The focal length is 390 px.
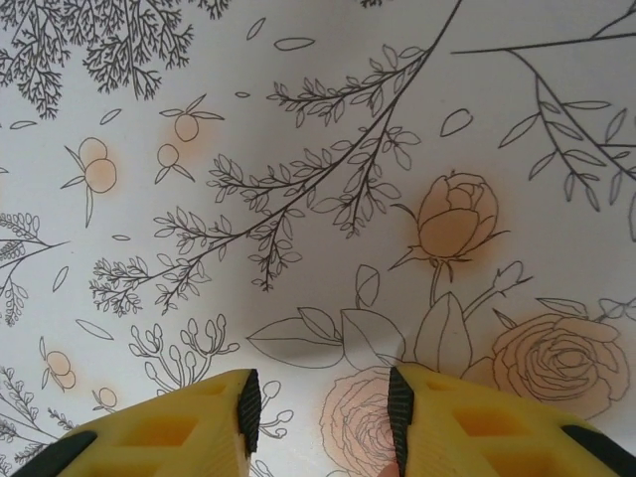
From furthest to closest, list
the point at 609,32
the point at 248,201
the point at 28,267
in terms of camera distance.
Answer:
1. the point at 28,267
2. the point at 248,201
3. the point at 609,32

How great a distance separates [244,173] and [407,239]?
4.2 centimetres

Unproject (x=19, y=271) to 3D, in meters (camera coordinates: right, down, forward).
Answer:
(-0.096, 0.011, 0.122)

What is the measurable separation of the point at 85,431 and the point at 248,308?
0.04m

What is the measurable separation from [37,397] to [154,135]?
0.336ft

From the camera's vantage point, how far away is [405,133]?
0.08m

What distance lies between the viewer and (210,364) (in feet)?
0.35

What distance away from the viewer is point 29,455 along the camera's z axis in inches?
5.44

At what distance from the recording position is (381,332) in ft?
0.30

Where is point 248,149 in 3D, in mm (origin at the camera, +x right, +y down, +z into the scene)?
(-17, -21, 92)

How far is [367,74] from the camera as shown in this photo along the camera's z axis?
8.2 cm

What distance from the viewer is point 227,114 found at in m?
0.09

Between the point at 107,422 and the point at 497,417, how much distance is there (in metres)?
0.07

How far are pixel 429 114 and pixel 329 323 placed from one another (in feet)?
0.17

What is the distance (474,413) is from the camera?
7.1cm

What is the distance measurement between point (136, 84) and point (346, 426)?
10.3cm

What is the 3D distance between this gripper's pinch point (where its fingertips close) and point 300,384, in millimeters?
11

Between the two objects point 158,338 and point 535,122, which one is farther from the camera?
point 158,338

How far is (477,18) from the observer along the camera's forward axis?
0.07 metres

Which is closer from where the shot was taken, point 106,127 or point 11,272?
point 106,127

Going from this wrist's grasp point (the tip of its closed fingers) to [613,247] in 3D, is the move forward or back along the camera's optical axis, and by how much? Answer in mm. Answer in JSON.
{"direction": "back", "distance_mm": 17}

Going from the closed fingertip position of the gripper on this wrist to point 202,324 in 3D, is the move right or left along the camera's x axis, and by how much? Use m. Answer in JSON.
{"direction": "left", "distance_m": 0.034}

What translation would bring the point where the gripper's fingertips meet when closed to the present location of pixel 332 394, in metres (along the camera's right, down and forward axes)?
(0.002, 0.005, 0.006)

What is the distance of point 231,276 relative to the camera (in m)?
0.10

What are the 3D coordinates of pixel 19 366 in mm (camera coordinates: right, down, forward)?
(-102, 44, 130)

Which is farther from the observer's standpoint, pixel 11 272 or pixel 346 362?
pixel 11 272

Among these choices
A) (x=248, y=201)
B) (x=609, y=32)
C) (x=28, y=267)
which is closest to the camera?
(x=609, y=32)
